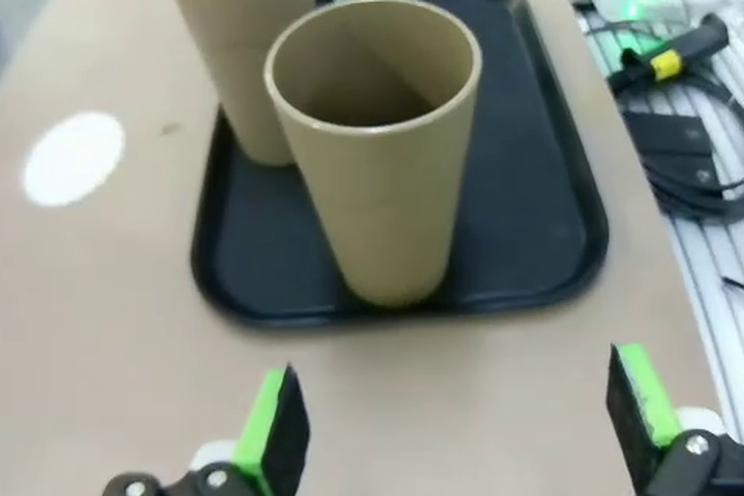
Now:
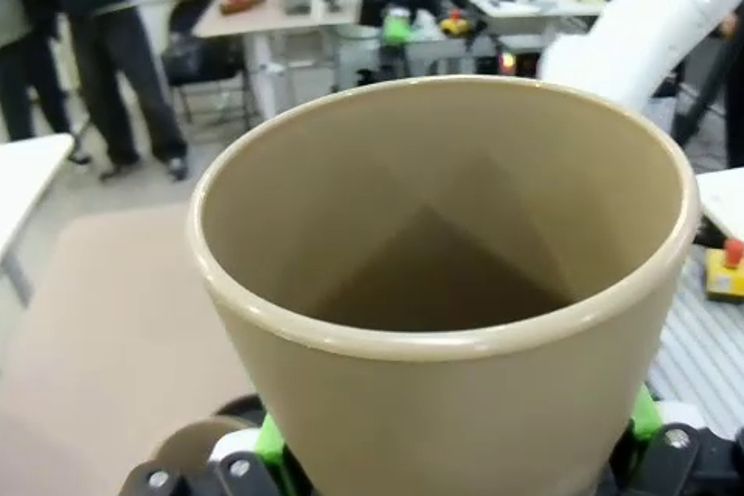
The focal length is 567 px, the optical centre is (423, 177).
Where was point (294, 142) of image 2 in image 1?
moved
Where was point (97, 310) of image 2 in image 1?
out of view
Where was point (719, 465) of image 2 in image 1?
on the gripper
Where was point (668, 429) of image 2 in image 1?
on the gripper
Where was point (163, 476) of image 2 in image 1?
on the gripper
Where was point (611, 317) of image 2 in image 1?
on the gripper
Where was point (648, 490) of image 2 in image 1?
on the gripper
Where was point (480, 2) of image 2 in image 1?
out of view
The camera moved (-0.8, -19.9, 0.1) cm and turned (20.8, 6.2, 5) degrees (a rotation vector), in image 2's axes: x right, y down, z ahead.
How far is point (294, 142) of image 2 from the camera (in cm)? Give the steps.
Match in image 1: it moved, so can't triangulate
Depth by eye: about 10.9 cm
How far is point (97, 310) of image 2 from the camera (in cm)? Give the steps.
Match in image 1: out of view, so can't triangulate
Depth by eye: about 63.9 cm
